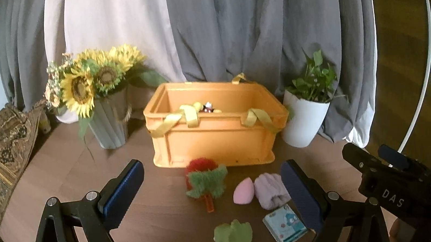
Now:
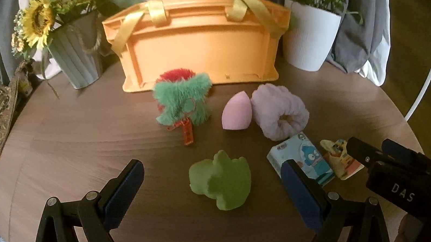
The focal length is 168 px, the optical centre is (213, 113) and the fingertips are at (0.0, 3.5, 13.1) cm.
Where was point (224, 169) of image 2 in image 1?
[237, 229]
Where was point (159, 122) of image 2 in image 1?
[187, 195]
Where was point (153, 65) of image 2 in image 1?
[181, 150]
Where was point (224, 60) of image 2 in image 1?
[236, 151]
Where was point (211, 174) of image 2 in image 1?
[230, 233]
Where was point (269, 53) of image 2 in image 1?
[268, 144]
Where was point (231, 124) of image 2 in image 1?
[239, 200]
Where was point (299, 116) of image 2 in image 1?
[285, 195]
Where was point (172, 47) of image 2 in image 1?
[198, 140]
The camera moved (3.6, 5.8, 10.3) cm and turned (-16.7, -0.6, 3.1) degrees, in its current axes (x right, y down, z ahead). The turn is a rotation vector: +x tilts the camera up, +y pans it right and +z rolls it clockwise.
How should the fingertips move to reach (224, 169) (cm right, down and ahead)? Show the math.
Same point in image 1: (237, 229)
Lens distortion: too large to triangulate
Depth by eye ≈ 14.2 cm
Right of the camera ≈ 1.0 cm
Down from the camera ≈ 5.0 cm
Offset = (right, down, depth) − fingertips = (1.0, 5.0, 14.2) − (0.0, 3.5, 13.1) = (1.0, 1.5, 1.1) cm
Between the fingers? maybe
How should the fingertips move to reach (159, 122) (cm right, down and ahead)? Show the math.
Same point in image 1: (187, 195)
Lens distortion: small
Without the rotation = (187, 195) rotated by (16.7, 0.6, -3.1) degrees = (194, 142)
Shift in x = 194 − 159 = 35 px
Pixels from centre = 194 − 213 = -19 px
Depth = (focal length × move right − pixels from centre × move ahead) ÷ shift = (168 × 3.6 − (-19) × 10.3) ÷ 35 = (604.8 − (-195.7)) ÷ 35 = 800.5 ÷ 35 = 22.9 cm
Right of the camera ≈ -7.7 cm
Down from the camera ≈ 1.3 cm
Offset = (right, down, depth) − fingertips = (-7.7, 1.3, 22.9) − (0.0, 3.5, 13.1) = (-7.7, -2.2, 9.8) cm
Between the fingers? no
